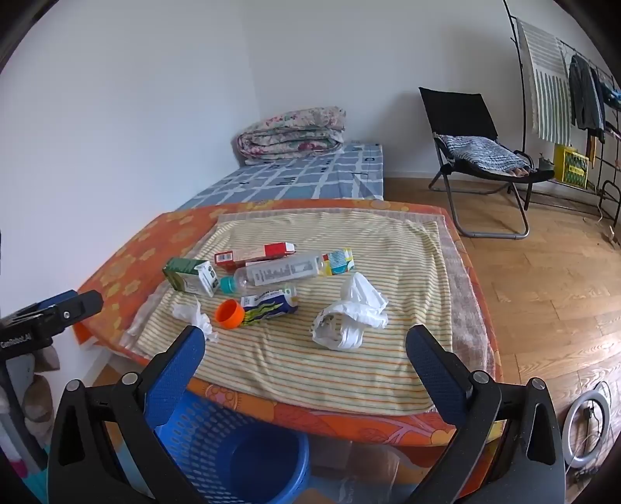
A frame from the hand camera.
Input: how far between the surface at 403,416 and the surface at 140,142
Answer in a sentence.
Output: The segment joining the surface at 403,416 and the surface at 140,142 has a length of 1278 mm.
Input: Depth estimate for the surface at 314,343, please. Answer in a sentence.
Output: In this image, the depth of the surface at 314,343 is roughly 319 mm.
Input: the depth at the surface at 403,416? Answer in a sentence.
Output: As far as I can tell, the surface at 403,416 is 219 mm from the camera.
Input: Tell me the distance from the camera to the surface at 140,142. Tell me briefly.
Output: The depth at the surface at 140,142 is 809 mm.
